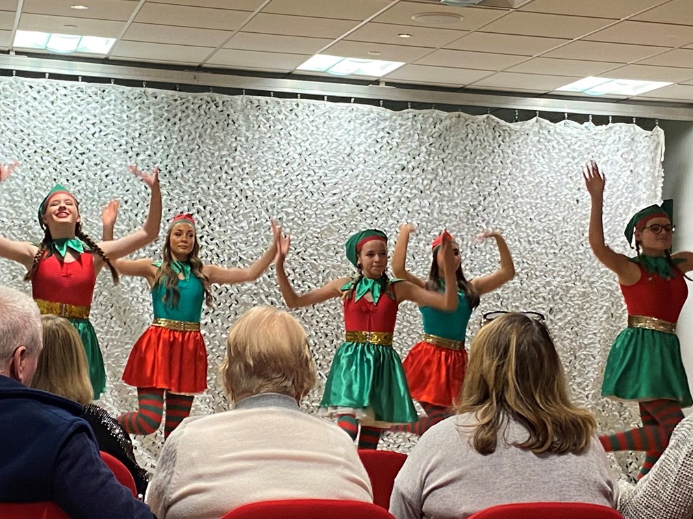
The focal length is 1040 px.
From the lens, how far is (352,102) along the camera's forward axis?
715cm

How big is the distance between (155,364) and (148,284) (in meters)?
0.60

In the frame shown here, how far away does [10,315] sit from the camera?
2.02 m

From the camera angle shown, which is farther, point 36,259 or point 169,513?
point 36,259

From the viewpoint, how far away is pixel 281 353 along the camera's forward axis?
2.34m

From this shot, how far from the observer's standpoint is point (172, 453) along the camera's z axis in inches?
84.8

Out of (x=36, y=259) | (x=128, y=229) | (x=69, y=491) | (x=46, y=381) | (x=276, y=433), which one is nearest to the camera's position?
(x=69, y=491)

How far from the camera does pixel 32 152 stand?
6347mm

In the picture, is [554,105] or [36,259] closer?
[36,259]

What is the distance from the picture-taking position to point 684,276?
19.2 feet

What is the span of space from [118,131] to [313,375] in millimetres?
4461

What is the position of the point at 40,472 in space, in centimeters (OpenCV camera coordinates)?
(-55, 38, 184)

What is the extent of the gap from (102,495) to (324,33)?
4.30 metres

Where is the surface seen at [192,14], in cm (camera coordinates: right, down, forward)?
(-80, -129, 543)

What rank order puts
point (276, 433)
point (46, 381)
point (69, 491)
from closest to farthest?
point (69, 491), point (276, 433), point (46, 381)

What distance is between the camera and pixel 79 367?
2924 millimetres

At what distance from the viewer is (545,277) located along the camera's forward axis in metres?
7.48

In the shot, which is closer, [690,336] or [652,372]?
[652,372]

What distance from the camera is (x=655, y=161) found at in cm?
772

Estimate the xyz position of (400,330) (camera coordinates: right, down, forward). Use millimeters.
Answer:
(372, 486, 7110)

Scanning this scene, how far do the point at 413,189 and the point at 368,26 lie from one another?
5.88ft

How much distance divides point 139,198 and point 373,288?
1.76 metres

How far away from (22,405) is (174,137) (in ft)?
16.1
